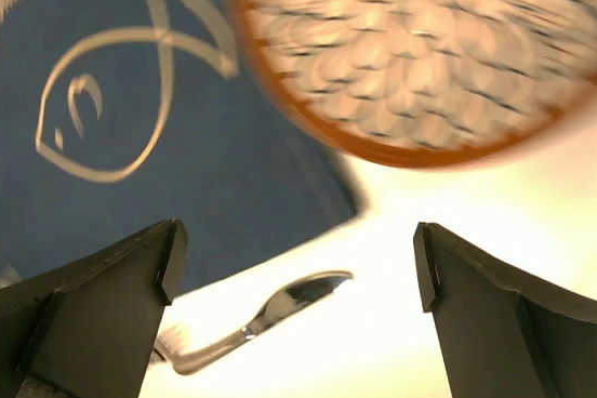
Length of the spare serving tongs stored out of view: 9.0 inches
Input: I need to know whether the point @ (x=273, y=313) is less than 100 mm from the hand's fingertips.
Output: nope
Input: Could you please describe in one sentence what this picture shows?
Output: Two dark gripper jaws are held over a pale surface with a shiny metal utensil, a dark blue cloth bearing a light fish outline, and part of an orange-rimmed round item with a scale-like pattern.
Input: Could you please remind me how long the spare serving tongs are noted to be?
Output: The spare serving tongs are noted as 9.0 inches long.
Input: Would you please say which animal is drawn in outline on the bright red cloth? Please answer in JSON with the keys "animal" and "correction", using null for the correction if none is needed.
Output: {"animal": "fish", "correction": "The cloth is dark blue, not bright red."}
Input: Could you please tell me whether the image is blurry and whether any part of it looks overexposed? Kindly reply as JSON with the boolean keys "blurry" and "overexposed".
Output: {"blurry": true, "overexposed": true}
